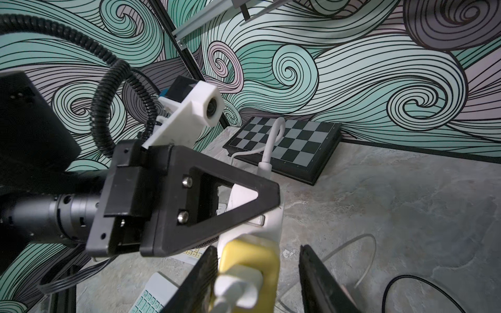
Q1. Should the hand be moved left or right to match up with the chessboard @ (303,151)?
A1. right

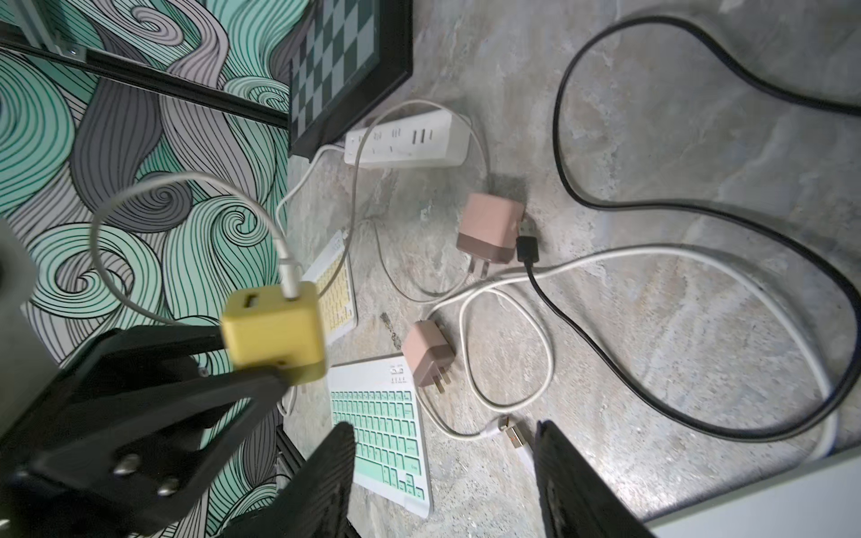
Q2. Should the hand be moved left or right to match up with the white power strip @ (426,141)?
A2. left

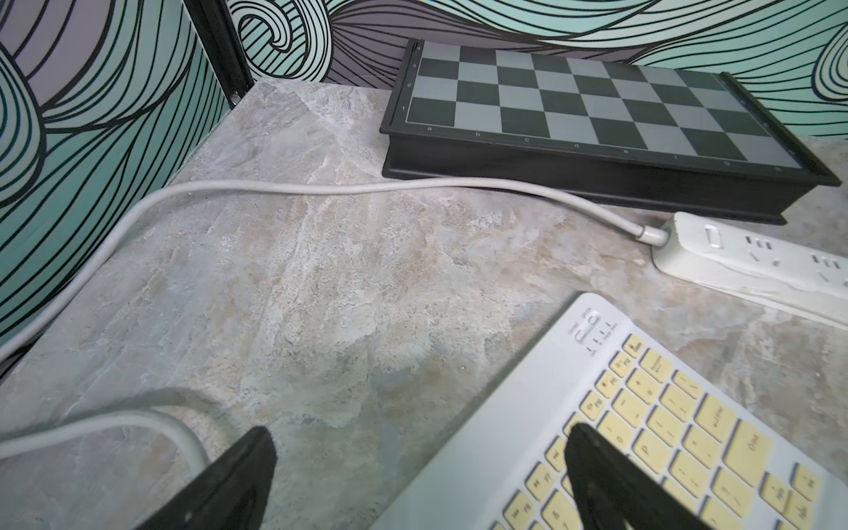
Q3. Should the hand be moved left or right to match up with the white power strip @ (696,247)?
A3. right

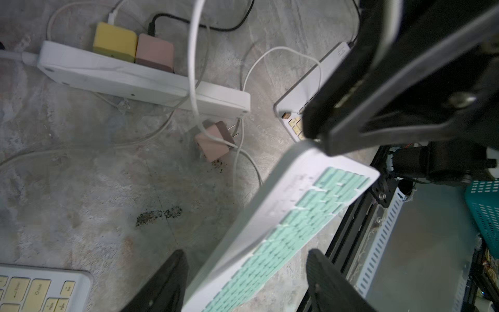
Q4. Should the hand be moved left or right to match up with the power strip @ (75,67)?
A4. left

